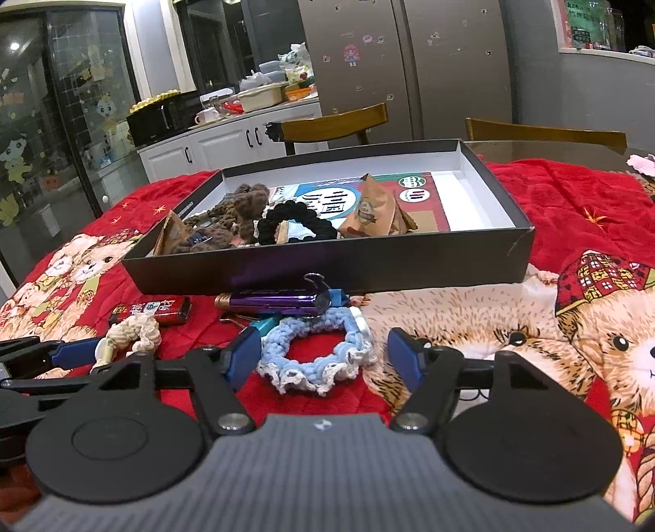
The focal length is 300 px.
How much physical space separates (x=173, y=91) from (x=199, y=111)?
10.18 inches

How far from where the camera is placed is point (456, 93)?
3.793ft

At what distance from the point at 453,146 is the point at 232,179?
11.67 inches

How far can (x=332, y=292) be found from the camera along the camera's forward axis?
0.19 m

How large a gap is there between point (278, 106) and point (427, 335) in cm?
178.3

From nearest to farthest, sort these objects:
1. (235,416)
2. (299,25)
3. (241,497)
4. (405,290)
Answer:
(241,497), (235,416), (405,290), (299,25)

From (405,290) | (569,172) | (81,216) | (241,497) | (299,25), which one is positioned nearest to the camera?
(241,497)

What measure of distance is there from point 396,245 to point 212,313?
14.1 cm

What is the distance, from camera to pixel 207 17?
167.5 centimetres

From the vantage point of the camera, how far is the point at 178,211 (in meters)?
0.32

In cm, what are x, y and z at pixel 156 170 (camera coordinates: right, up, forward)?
(-120.9, 65.0, 191.5)

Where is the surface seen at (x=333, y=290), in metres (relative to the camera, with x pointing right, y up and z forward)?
(0.006, -0.019, 0.188)

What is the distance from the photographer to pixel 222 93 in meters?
1.88

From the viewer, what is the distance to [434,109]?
47.91 inches

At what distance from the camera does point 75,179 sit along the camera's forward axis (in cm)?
143.6

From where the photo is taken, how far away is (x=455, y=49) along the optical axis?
103.7cm

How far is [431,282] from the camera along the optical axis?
0.612ft

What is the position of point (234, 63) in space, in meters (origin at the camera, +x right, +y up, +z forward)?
(-0.675, 1.488, 1.900)

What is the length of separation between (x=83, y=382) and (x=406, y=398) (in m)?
0.14

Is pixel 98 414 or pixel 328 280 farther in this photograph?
pixel 328 280

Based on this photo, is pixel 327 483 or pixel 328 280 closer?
pixel 327 483

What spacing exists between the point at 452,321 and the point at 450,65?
4.541 ft

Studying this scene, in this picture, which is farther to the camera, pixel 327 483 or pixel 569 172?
pixel 569 172
